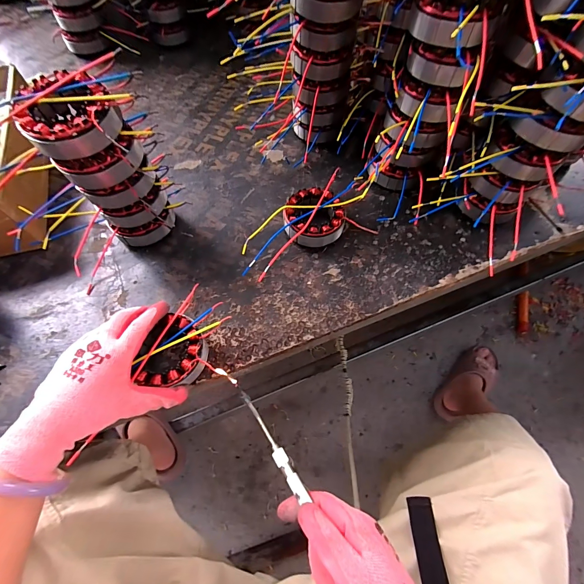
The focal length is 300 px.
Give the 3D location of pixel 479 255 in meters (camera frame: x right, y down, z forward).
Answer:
(0.267, -0.052, 0.432)

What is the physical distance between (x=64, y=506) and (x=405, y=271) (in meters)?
0.474

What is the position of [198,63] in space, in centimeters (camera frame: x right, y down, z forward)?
(-19.9, -48.6, 64.5)

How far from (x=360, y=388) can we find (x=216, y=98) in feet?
2.576

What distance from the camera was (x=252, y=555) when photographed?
70.0 centimetres

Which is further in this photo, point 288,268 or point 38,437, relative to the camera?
point 288,268

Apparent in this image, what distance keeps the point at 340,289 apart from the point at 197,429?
0.659 meters

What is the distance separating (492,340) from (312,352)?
554mm

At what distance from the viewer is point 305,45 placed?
15.26 inches

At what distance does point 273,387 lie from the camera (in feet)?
2.431

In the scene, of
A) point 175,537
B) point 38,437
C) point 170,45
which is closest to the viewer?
point 38,437

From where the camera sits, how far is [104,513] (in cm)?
32.0

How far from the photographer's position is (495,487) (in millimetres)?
418

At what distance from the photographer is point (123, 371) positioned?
0.291m

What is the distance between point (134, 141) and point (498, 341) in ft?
3.438

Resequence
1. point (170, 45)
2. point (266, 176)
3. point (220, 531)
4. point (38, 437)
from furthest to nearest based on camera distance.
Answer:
point (220, 531) > point (170, 45) > point (266, 176) > point (38, 437)

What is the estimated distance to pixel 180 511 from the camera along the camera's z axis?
72.8cm

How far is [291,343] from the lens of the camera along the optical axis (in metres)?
0.376

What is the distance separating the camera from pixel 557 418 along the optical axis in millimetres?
829

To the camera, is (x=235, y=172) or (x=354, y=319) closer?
(x=354, y=319)

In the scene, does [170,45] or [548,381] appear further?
[548,381]

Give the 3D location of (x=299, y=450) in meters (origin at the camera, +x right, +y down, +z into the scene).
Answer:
(0.020, 0.423, 0.810)

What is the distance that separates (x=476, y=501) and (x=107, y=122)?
2.075 feet
